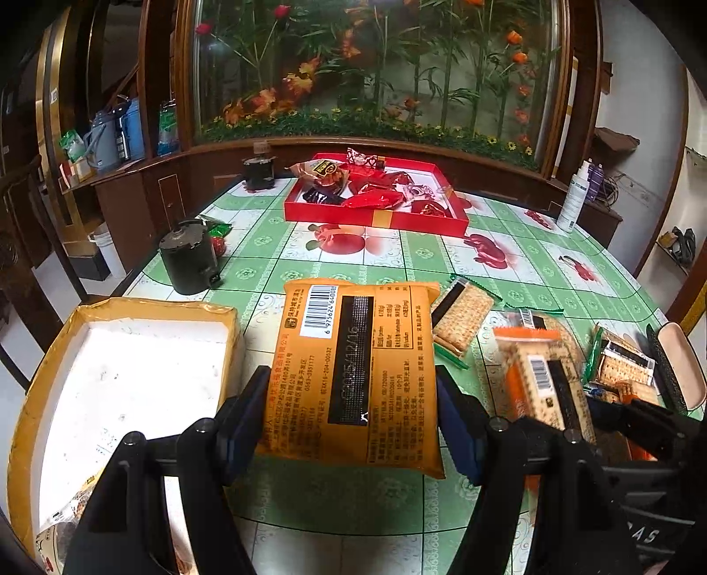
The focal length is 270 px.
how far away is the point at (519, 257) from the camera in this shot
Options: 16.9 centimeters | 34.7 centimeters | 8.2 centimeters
34.7 centimeters
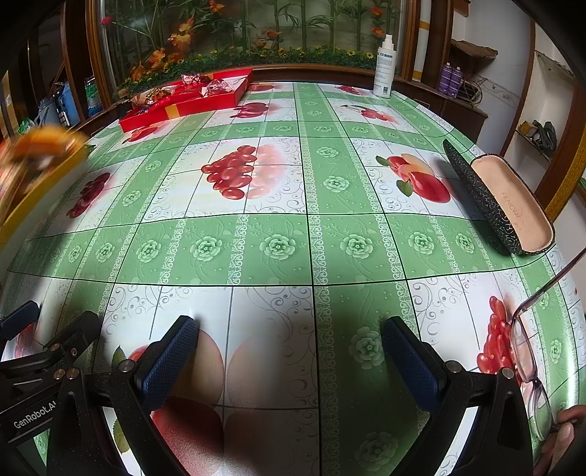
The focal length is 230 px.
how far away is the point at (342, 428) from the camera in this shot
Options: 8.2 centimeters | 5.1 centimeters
8.2 centimeters
